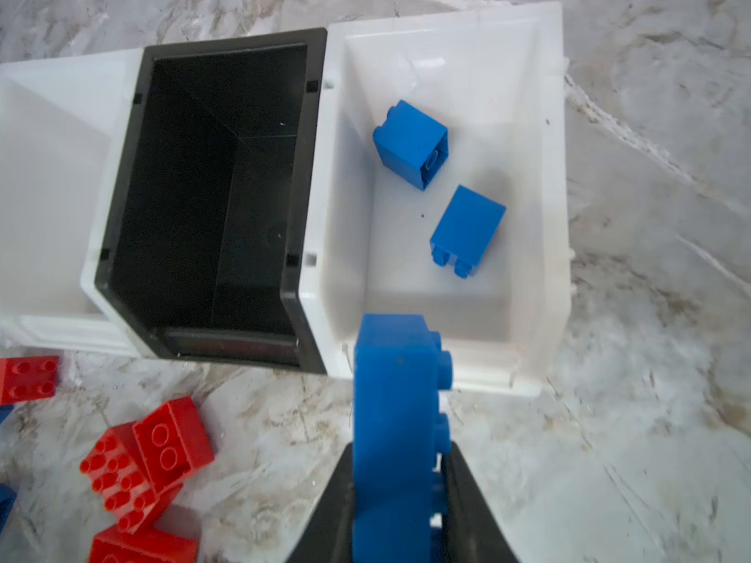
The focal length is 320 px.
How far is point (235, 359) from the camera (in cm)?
20.1
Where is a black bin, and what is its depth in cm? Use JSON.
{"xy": [200, 266], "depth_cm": 23.0}
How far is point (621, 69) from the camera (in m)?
0.221
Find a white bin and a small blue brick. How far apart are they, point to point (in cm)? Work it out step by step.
White bin: pixel (475, 67), depth ≈ 18.0 cm
Small blue brick: pixel (469, 224), depth ≈ 18.6 cm
Gap in the image plane ≈ 8.3 cm
Depth gap = 18.6 - 18.0 = 0.6 cm
Straight-line distance = √(gap in the image plane² + depth gap²) = √(8.3² + 0.6²) = 8.3 cm
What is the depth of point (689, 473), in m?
0.178
